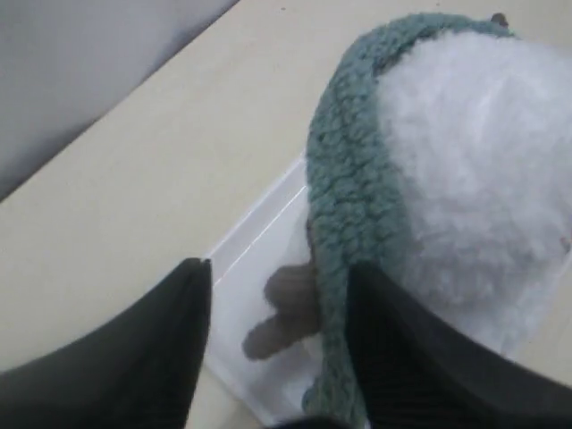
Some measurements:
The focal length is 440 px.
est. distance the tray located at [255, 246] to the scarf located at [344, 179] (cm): 18.1
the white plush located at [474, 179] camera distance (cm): 16.1
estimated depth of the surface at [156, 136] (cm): 37.7
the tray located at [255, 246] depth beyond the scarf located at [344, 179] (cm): 17.0
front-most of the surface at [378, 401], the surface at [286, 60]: surface at [378, 401]
